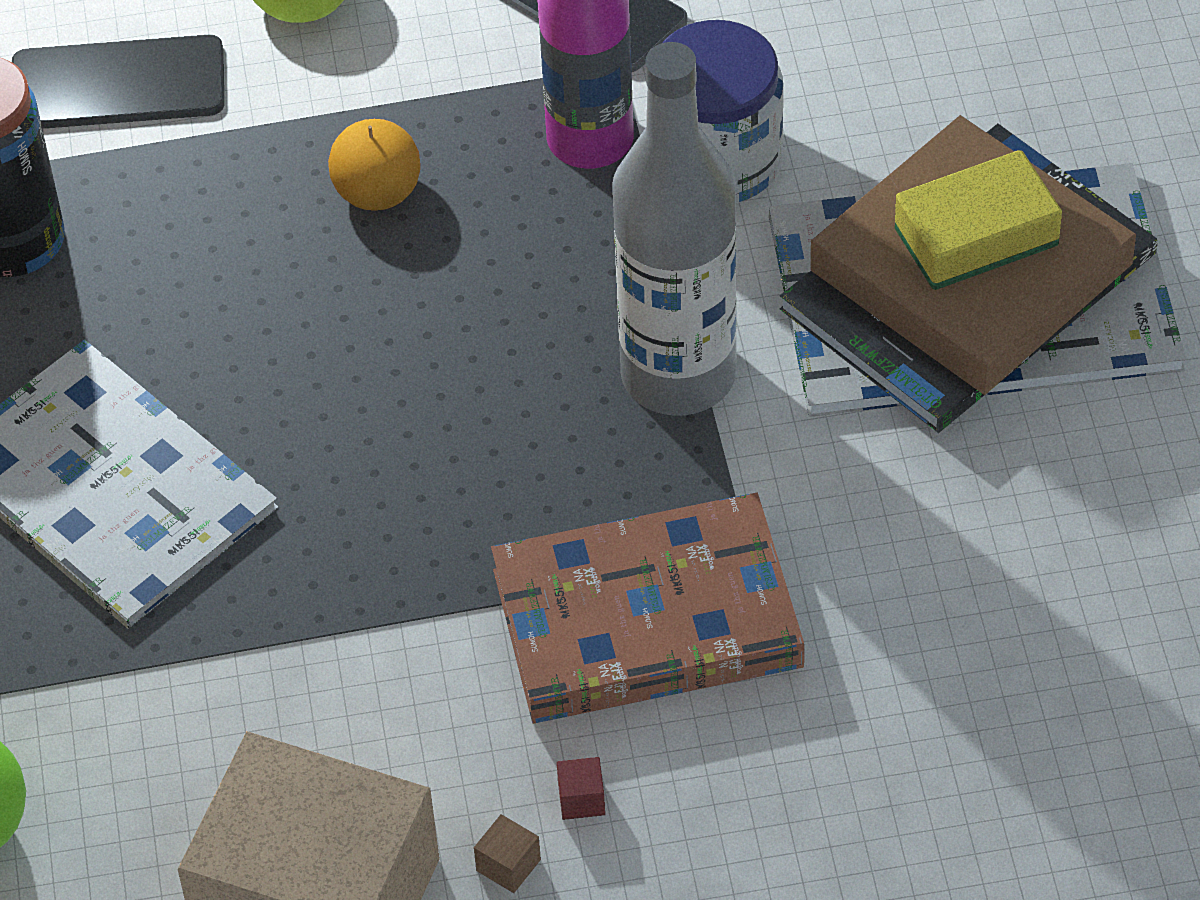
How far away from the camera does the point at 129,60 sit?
271.1cm

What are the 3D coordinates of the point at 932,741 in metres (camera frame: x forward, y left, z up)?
(2.372, -0.203, -0.178)

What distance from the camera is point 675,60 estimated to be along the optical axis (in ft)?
7.549

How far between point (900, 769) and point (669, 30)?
613 mm

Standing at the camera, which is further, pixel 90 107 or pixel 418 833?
pixel 90 107

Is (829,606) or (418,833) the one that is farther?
(829,606)

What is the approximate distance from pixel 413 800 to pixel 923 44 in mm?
740

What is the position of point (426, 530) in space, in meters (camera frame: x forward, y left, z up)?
(2.474, 0.110, -0.051)

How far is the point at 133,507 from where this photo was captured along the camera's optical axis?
247.9 centimetres

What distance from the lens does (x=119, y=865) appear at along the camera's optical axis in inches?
92.05

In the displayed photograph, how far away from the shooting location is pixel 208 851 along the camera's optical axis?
2244 millimetres

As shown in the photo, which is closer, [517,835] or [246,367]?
[517,835]

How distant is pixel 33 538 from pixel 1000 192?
0.658 meters

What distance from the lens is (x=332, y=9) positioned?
2715 mm

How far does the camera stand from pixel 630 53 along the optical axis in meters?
2.593

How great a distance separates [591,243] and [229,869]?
0.571 metres

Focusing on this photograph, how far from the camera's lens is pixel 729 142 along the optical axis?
2.569m

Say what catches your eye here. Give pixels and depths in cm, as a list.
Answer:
- book (647,607): 240.2 cm
- bottle (675,250): 238.5 cm
